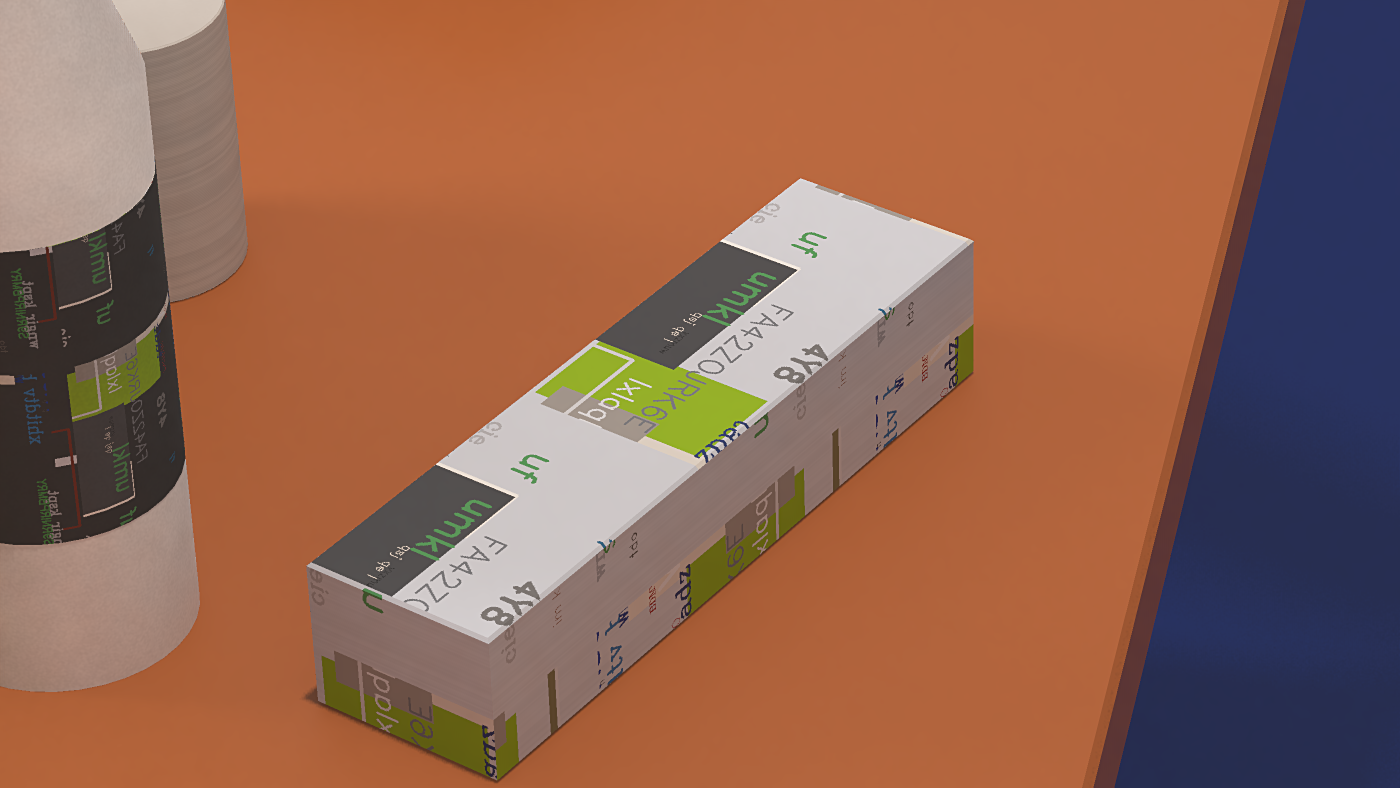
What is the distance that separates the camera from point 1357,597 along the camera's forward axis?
7.967 feet

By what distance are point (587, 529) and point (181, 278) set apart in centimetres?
18.4

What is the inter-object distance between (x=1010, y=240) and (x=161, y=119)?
21.0cm

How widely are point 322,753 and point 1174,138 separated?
12.35 inches

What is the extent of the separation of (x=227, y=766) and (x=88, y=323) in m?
0.102

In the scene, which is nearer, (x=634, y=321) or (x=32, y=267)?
(x=32, y=267)

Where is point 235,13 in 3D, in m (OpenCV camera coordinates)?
(-0.123, -0.101, 1.378)

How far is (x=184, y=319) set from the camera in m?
1.259

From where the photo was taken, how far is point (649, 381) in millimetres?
1165

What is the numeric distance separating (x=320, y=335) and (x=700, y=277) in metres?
0.106

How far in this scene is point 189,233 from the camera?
1.257 metres

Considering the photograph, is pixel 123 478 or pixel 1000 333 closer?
pixel 123 478

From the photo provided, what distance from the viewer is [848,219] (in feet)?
3.993

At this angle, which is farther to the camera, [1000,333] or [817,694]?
[1000,333]

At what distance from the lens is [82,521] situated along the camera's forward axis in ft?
3.661

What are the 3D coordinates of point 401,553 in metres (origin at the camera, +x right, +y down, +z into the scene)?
(-0.064, 0.034, 1.114)

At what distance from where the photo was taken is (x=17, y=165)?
1.063 m

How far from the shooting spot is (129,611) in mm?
1135

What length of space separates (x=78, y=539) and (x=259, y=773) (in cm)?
6.4

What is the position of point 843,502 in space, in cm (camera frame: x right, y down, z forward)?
(3.3, 2.5, 119.0)

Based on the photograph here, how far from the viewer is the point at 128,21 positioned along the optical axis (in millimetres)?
1235
